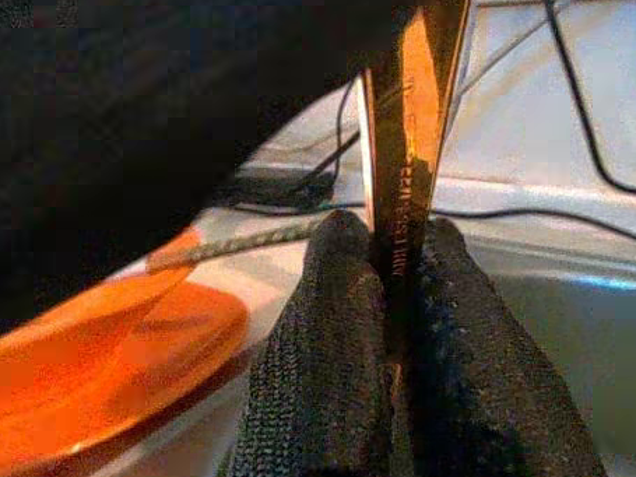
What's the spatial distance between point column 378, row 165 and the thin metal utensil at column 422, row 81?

0.5 in

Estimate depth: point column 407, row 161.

3.1 in

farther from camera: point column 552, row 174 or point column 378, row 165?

Point column 552, row 174

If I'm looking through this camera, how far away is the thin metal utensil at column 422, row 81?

3.0 in

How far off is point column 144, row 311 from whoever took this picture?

10.0 in

